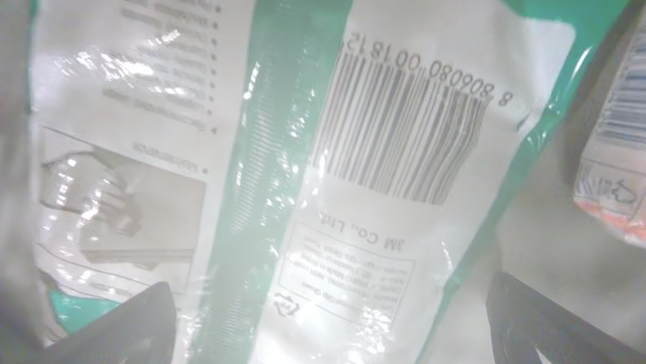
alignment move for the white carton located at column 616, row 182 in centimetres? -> Right by 6.3 centimetres and up by 4.2 centimetres
